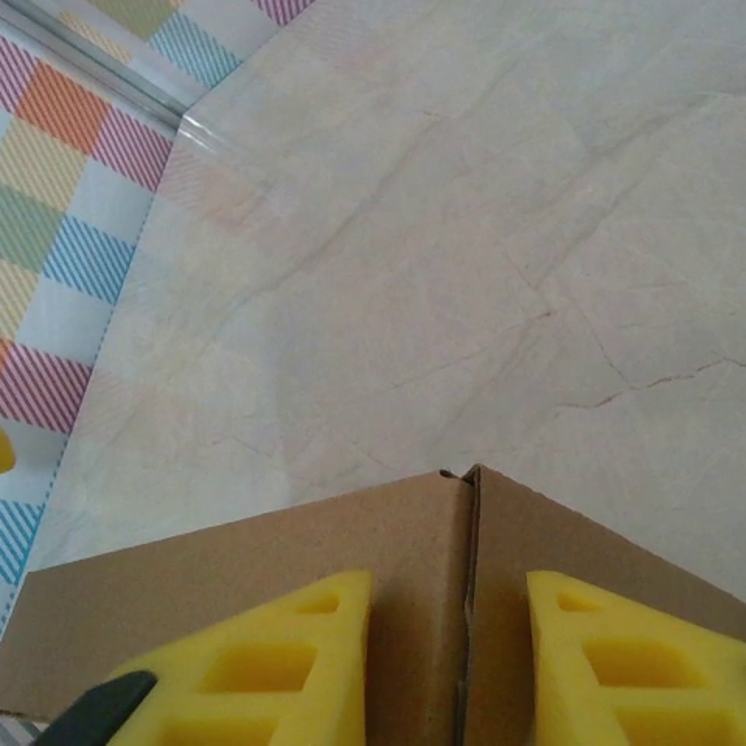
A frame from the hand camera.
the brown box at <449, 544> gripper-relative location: Left by 0.0 cm, then up by 1.2 cm, then forward by 0.0 cm.
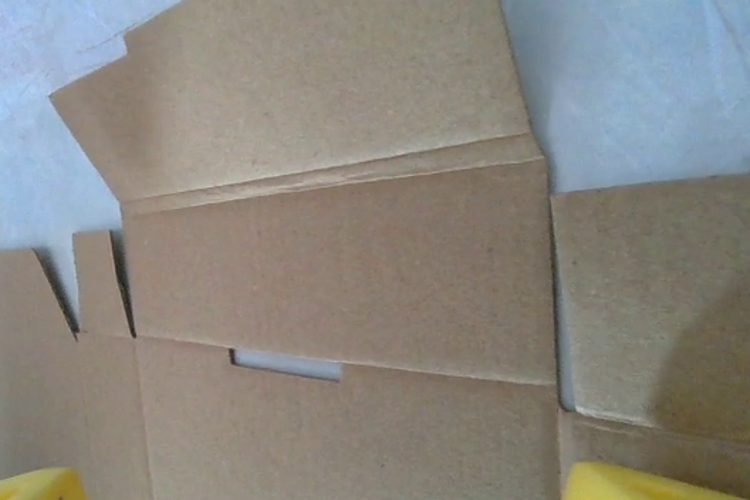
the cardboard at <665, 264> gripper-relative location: Right by 5.3 cm, then up by 3.7 cm, then forward by 1.1 cm.
